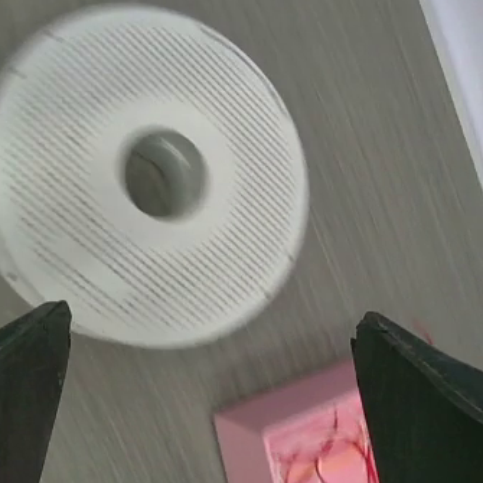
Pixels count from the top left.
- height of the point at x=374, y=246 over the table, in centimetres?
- 0.0 centimeters.
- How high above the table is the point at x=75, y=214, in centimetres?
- 6.7 centimeters.
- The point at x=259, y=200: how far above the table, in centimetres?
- 6.7 centimeters.
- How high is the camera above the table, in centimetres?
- 36.7 centimeters.
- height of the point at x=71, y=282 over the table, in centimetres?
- 6.7 centimeters.
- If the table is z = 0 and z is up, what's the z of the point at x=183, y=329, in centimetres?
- 6.7 centimeters.
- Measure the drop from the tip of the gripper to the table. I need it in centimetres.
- 23.2 centimeters.
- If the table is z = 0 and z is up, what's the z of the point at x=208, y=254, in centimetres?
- 6.7 centimeters.
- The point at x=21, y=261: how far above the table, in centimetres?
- 6.8 centimeters.
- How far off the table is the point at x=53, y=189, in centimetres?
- 6.7 centimeters.
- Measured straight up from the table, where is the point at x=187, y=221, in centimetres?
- 6.7 centimeters.
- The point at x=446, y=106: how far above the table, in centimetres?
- 0.0 centimeters.
